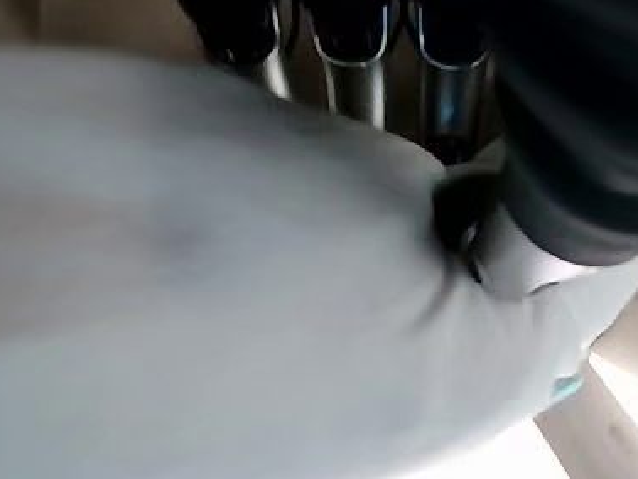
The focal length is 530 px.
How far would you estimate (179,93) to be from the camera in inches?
4.48

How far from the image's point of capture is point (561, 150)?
2.90 inches

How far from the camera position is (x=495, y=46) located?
0.07m

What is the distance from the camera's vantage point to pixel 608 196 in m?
0.07

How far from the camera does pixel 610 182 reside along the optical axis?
72 millimetres

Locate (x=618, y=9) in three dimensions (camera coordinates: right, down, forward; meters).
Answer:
(0.032, -0.024, 0.056)

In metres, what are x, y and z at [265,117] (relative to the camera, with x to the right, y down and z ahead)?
(-0.011, -0.025, 0.116)

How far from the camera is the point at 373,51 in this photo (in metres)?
0.13

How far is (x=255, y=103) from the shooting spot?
11.7cm

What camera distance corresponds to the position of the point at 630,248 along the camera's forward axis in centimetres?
8.4

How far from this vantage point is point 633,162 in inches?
2.59

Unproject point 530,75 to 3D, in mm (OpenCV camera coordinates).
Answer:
(27, -21, 68)
